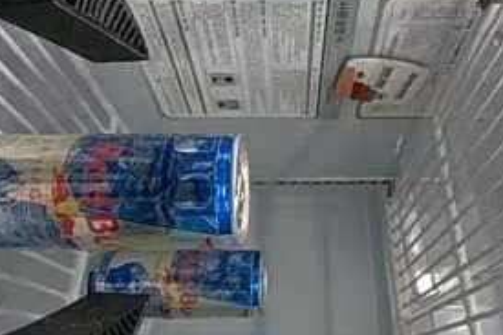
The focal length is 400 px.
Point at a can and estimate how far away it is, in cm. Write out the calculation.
Location: (94, 191)
Edges: (105, 136), (105, 248)
Size in the image = 248 - 136 = 112 px
Actual size ≈ 4.7 cm
Depth = focal length * actual size / size in the image = 400 * 4.7 / 112 = 16.8 cm
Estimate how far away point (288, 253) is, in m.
0.485
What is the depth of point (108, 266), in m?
0.300
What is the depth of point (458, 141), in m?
0.296
